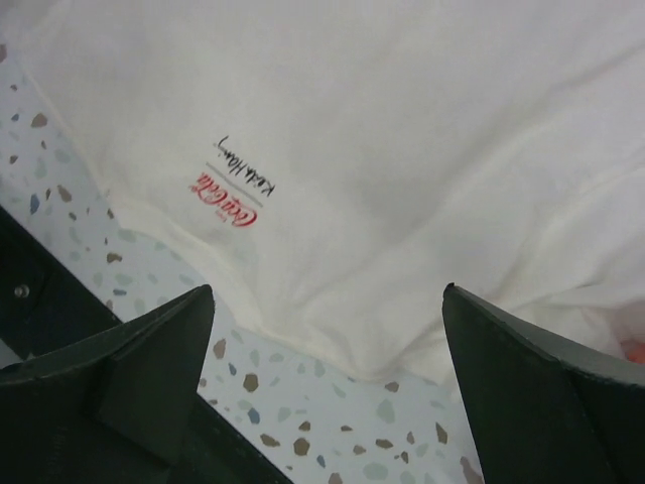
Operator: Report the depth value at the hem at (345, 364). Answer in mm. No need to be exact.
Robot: 316 mm
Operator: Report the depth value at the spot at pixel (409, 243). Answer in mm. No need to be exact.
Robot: 285 mm
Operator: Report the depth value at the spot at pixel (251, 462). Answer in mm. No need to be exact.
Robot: 357 mm
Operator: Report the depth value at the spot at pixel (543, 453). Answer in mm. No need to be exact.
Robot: 79 mm
